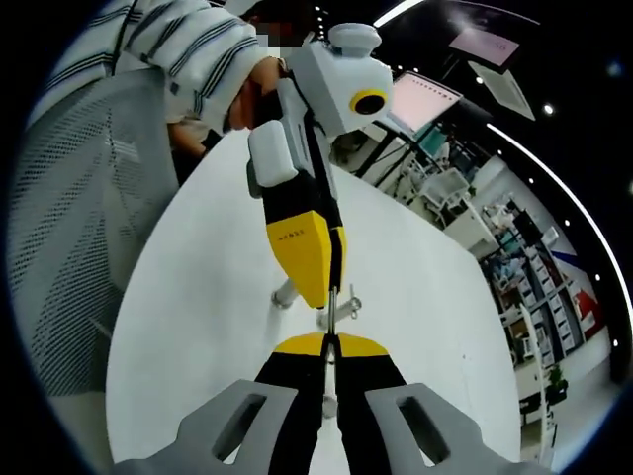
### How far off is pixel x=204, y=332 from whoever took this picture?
15.6 cm from the camera.

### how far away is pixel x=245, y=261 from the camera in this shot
Estimated at 22.7 cm.

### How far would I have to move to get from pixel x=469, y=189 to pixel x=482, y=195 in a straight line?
Close to 193.3 cm.

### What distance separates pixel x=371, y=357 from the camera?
Depth: 7.8 cm.

